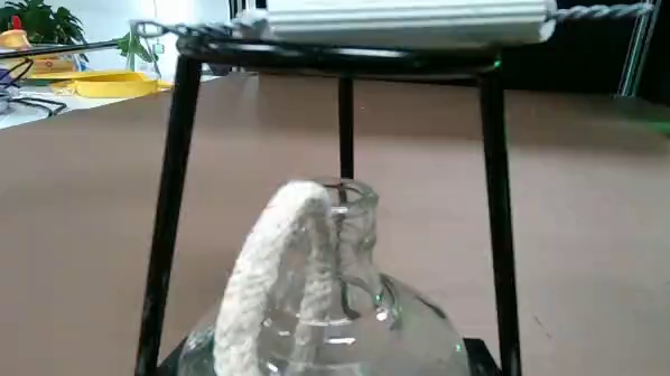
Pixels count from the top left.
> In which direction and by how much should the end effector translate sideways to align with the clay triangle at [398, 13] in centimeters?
1.7 cm to the right.
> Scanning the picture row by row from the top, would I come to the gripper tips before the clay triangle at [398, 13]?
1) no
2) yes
1) no
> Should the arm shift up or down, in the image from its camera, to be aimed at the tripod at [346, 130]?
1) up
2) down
1) up
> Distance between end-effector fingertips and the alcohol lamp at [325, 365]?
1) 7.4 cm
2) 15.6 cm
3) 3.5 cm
3) 3.5 cm
